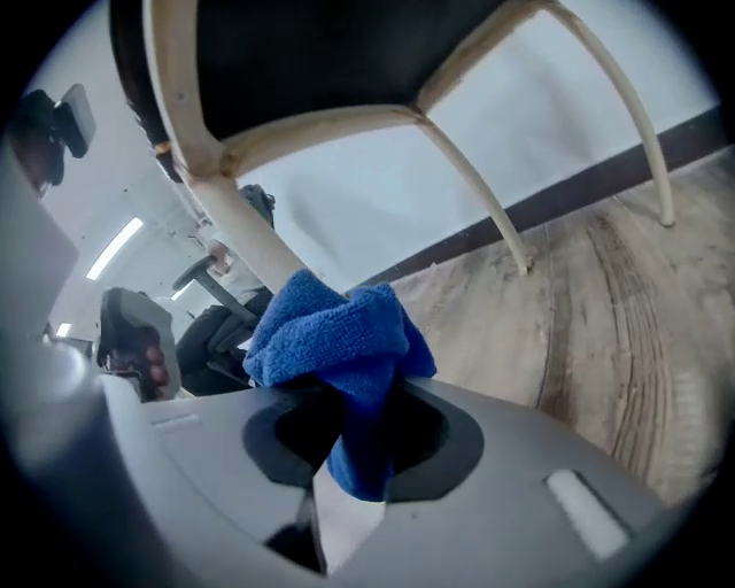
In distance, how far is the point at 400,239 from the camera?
0.698 metres

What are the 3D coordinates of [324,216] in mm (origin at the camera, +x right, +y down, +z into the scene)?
(-243, -424, 901)

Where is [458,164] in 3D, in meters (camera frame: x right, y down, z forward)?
(0.160, -0.227, 0.246)

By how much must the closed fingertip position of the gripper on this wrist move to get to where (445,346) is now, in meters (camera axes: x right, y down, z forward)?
(0.161, 0.054, 0.218)

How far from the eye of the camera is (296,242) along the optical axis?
4.430ft

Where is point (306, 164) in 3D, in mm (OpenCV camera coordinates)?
(-300, -618, 700)

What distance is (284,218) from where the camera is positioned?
1.213 m

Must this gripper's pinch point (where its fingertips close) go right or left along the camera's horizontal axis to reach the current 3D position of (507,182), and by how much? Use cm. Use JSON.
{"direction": "right", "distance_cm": 35.1}

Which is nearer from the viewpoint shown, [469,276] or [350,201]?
[469,276]

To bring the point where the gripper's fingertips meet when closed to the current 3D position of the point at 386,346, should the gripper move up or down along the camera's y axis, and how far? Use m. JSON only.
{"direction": "up", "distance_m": 0.026}

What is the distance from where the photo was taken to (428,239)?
0.610 m

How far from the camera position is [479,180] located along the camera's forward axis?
0.805ft

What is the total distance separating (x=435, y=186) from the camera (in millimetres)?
461

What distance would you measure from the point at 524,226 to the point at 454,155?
0.296 m

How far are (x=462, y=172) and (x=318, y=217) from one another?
85.1 cm

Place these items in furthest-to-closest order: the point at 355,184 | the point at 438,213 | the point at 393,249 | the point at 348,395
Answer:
1. the point at 393,249
2. the point at 355,184
3. the point at 438,213
4. the point at 348,395

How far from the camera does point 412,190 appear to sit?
515mm

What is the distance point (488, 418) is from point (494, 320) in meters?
0.284

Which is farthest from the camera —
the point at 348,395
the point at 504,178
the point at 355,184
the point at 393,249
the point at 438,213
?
the point at 393,249

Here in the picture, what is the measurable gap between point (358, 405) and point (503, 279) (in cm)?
39.3

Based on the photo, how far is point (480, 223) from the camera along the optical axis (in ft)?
1.459

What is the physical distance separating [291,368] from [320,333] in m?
0.023

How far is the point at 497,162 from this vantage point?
0.304 meters

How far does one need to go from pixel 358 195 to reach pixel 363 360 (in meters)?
0.727

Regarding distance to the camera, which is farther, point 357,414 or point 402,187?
point 402,187

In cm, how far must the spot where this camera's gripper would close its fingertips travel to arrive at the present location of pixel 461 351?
25.4

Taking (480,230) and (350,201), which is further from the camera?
(350,201)
